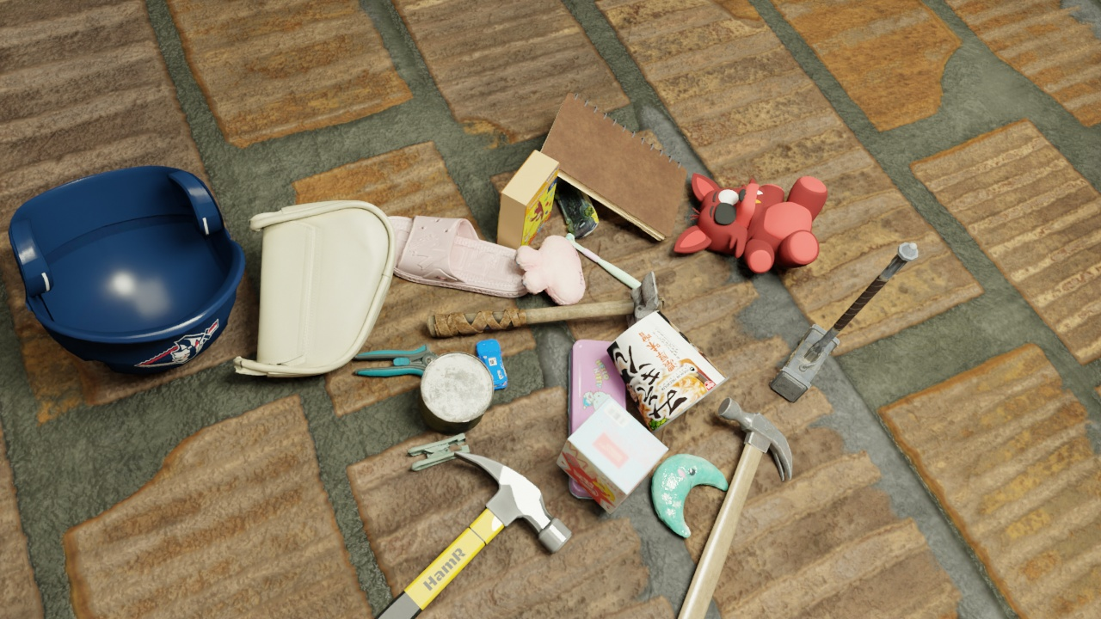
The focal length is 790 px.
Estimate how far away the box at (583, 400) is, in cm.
102.7
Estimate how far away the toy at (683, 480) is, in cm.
99.6
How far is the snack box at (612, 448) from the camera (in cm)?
93.5
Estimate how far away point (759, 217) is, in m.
1.099
